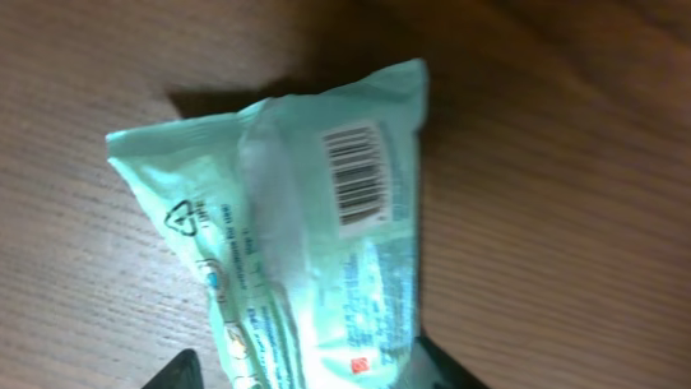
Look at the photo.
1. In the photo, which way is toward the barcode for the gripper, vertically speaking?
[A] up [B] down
A
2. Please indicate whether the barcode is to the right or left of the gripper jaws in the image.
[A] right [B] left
A
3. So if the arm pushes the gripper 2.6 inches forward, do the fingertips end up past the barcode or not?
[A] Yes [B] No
A
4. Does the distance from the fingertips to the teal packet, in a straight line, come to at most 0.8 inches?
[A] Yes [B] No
B
